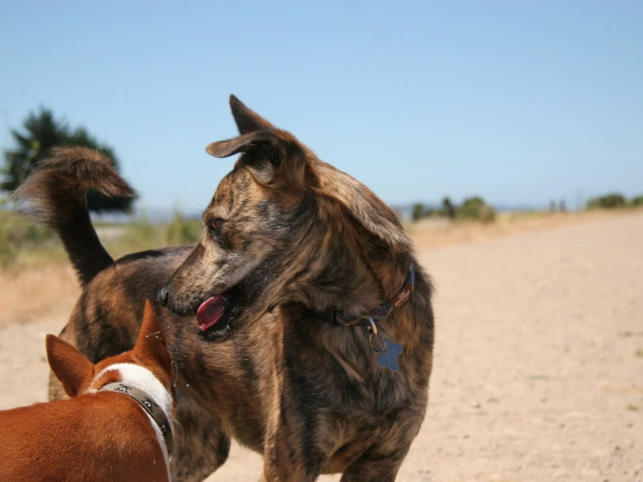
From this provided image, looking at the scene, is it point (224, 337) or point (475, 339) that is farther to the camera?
point (475, 339)

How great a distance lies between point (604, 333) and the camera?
871 cm

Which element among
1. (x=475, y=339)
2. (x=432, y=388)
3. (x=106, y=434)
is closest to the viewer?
(x=106, y=434)

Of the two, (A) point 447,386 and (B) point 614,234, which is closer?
(A) point 447,386

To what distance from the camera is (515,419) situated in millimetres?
5748

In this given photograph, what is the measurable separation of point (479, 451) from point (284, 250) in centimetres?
280

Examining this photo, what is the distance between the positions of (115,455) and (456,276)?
38.2 ft

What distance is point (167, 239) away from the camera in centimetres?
1370

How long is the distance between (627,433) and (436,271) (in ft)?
30.9

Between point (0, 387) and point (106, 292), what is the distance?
2.97 metres

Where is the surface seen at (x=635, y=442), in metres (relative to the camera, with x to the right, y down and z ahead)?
(2.23, 1.44, 5.03)

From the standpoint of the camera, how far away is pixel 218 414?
3796 mm

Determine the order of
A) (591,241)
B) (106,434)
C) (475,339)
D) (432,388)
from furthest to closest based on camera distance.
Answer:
(591,241), (475,339), (432,388), (106,434)

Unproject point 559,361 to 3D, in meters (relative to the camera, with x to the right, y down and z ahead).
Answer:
(2.56, 1.30, 7.60)

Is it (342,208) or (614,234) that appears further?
(614,234)

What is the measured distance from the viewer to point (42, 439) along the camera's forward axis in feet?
8.53

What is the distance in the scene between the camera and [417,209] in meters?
41.9

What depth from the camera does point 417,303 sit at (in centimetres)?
340

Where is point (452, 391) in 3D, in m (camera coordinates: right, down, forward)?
(1.23, 1.42, 6.64)

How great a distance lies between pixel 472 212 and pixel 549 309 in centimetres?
2248

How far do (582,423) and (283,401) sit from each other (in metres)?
3.33

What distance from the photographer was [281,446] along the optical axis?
308 centimetres

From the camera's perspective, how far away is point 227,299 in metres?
3.13
